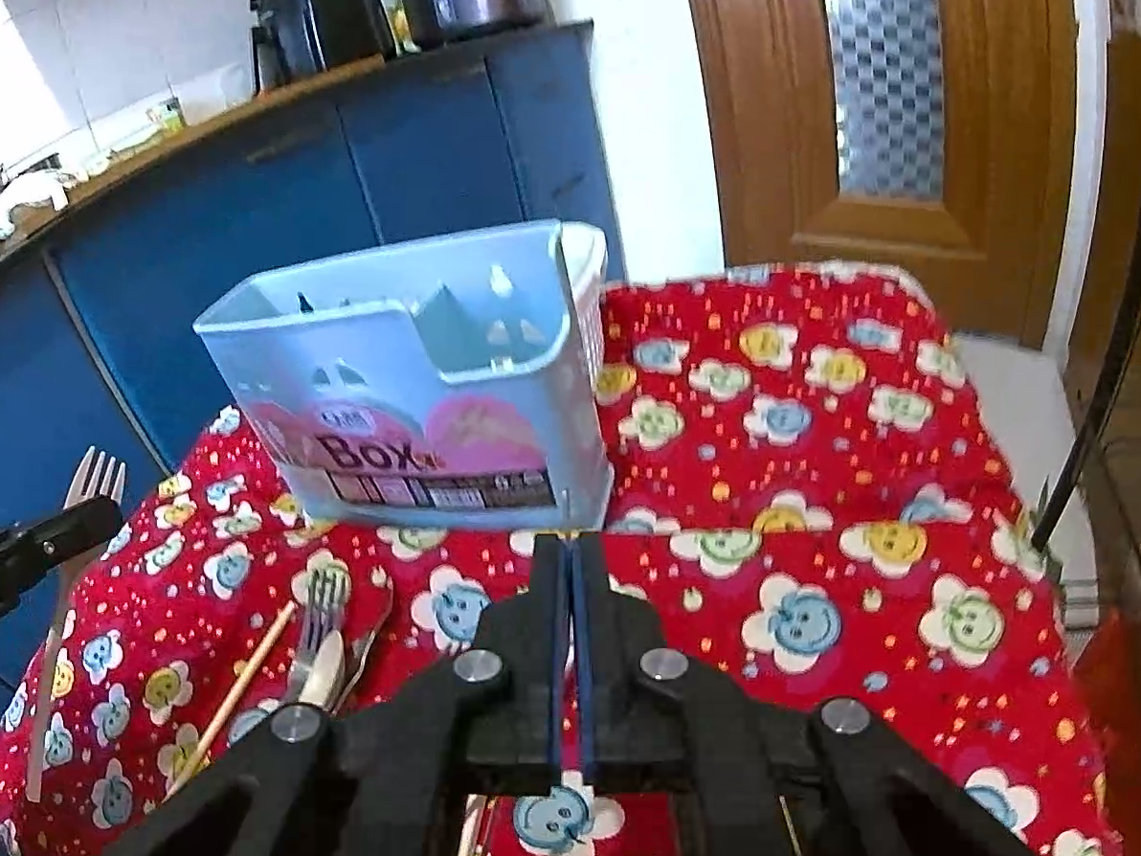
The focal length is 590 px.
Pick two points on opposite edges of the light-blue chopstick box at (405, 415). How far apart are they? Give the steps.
Actual size: about 14.2 cm
Edges: (371, 249), (429, 525)
Size in the image = sqrt((429 - 371)^2 + (525 - 249)^2) = 282 px
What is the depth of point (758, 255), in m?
1.362
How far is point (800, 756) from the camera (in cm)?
6.1
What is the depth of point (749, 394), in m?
0.345
